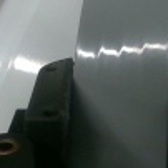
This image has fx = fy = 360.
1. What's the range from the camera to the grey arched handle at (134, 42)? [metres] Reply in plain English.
The grey arched handle at (134, 42) is at a depth of 0.093 metres.
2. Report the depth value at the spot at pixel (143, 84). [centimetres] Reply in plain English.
The spot at pixel (143, 84) is at a depth of 8.9 centimetres.
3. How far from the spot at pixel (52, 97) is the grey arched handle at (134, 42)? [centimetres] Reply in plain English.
The segment joining the grey arched handle at (134, 42) and the spot at pixel (52, 97) has a length of 2.7 centimetres.
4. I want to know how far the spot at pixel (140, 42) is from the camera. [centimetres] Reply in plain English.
The spot at pixel (140, 42) lies at roughly 9.2 centimetres from the camera.
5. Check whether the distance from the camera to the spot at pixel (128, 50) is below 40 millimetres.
Nope
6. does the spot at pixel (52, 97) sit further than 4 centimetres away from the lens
Yep
